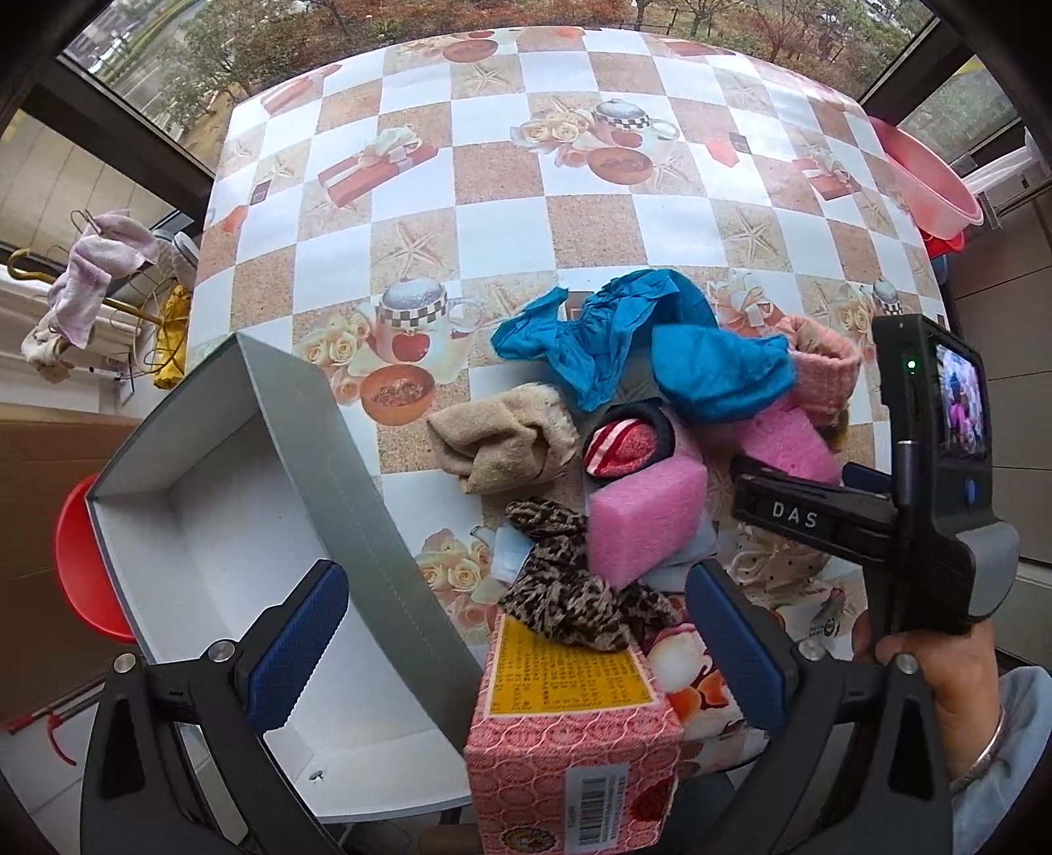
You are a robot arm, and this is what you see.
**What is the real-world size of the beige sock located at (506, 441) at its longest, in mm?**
~77 millimeters.

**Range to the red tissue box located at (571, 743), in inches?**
~4.4 inches.

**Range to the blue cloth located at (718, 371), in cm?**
~18.8 centimeters.

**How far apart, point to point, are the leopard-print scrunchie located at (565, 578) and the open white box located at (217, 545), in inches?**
~11.2 inches.

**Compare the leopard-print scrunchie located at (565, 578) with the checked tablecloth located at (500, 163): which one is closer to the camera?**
The leopard-print scrunchie.

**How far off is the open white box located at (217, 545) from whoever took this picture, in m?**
~0.262 meters.

